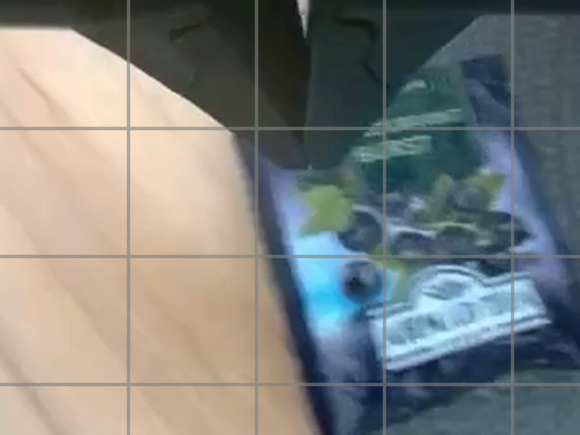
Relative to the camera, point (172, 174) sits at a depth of 14 centimetres.
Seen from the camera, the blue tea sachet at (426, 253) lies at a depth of 13 centimetres.
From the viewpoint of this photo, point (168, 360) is 13 centimetres away.
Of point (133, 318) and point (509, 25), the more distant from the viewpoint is point (509, 25).
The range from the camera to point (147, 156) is 14 centimetres.
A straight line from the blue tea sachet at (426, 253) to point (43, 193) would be 8 centimetres long.
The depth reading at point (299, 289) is 13 centimetres.
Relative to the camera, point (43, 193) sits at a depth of 14 centimetres.
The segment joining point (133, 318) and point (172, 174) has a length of 3 centimetres.
